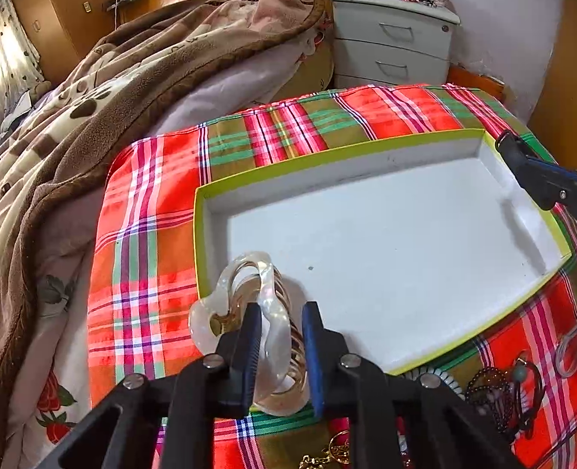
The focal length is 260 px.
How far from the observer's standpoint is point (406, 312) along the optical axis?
15.2cm

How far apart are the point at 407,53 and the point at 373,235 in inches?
31.14

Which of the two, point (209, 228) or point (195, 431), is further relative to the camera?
point (209, 228)

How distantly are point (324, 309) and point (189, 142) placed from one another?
221 millimetres

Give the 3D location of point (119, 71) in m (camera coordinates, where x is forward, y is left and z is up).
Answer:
(0.606, 0.546, 0.542)

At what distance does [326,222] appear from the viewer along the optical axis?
0.631 feet

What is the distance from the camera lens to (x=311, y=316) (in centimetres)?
10.5

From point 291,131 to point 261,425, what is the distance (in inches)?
9.79

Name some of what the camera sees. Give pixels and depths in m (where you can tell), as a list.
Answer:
- clear ring [570, 348]
- plaid cloth [143, 226]: 0.202 m
- gold chain [327, 455]

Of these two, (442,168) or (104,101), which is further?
(104,101)

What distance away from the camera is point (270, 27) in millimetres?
517

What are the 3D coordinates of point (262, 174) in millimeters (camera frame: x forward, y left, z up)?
(195, 20, 45)

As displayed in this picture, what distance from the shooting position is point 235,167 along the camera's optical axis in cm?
23.4

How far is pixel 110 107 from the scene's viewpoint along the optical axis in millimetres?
325

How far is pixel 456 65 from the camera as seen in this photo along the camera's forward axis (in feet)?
2.45

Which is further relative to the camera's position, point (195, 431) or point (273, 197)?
point (273, 197)

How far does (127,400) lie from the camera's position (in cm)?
5.4

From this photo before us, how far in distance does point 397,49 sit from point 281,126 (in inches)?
27.45
